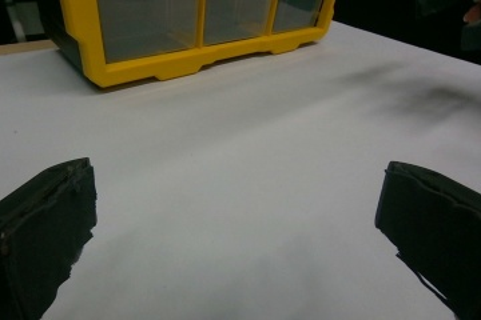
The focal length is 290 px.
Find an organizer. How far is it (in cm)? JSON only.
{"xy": [130, 40], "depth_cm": 29.0}
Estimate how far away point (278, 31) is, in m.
0.418
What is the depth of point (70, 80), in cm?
30.5
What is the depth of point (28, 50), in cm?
37.4
